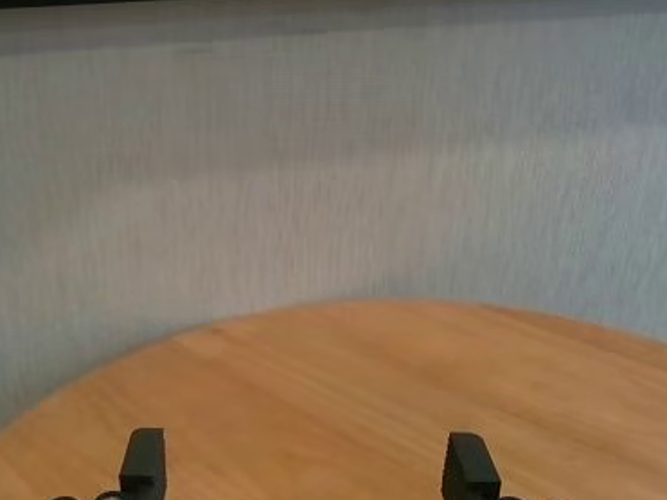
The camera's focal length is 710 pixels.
Comparing how far the spot at 497,72 and the spot at 407,472 are from the camera, the nearer is the spot at 407,472.
The distance between the lens and the spot at 231,247 is 521 millimeters.
The camera's distance to the spot at 437,268 comes out to 609 millimeters.
Comparing the spot at 435,437 with the spot at 534,236, the nearer to the camera is the spot at 435,437.
Looking through the camera, the spot at 162,6 is about 431 millimeters away.
The direct distance between the spot at 231,247 and the spot at 407,472 works out to 211 millimeters.
